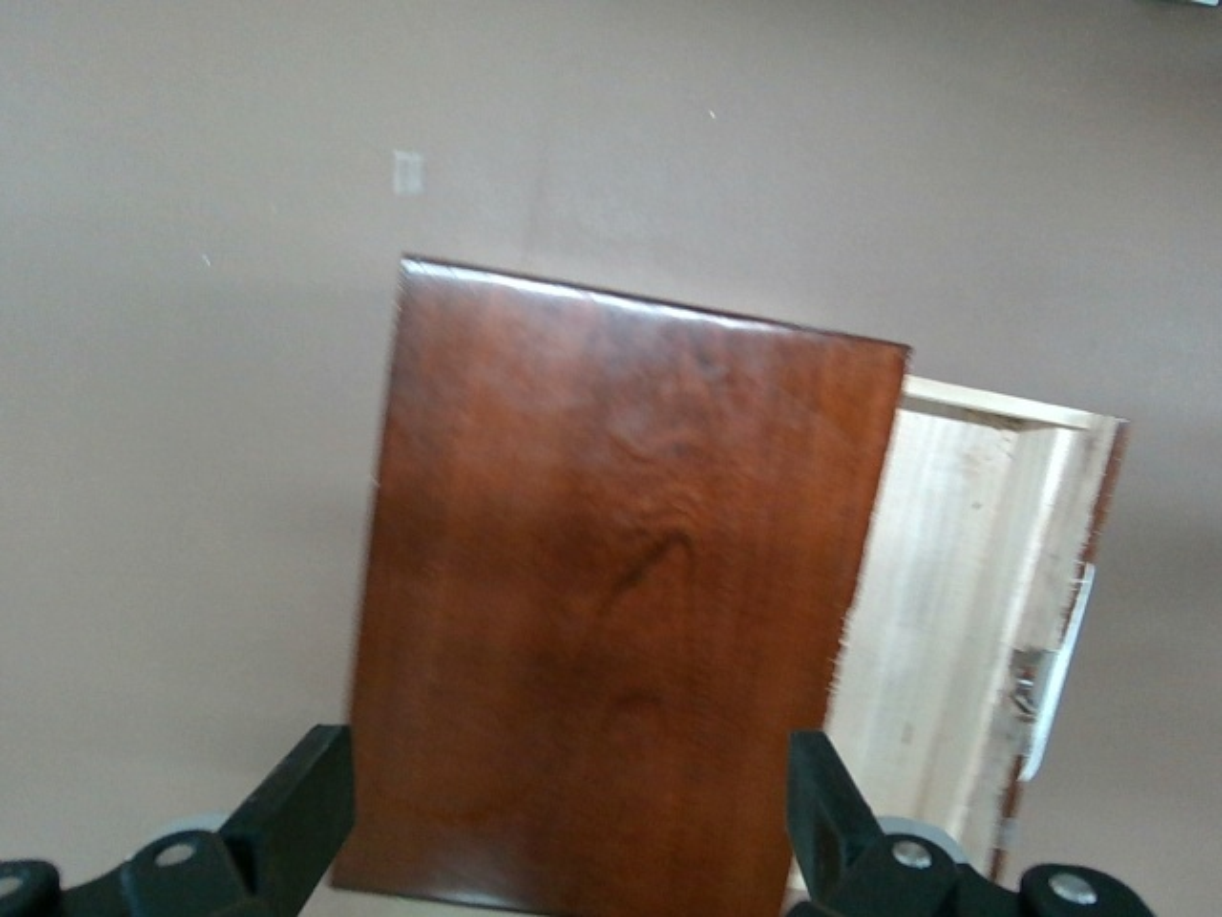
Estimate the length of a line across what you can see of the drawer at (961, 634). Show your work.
Real size ~ 29.4 cm
Edge pixels: (916, 821), (1019, 399)
Size in pixels = sqrt((1019 - 916)**2 + (821 - 399)**2) = 434 px
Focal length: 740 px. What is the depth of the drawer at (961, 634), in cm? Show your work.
Distance from the camera = focal length * real size / size in pixels = 740 * 29.4 / 434 = 50.1 cm
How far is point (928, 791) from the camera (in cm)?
50.2
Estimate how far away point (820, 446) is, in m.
0.378
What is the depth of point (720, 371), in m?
0.371
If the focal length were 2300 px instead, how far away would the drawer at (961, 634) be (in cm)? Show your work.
Distance from the camera = focal length * real size / size in pixels = 2300 * 29.4 / 434 = 155.8 cm
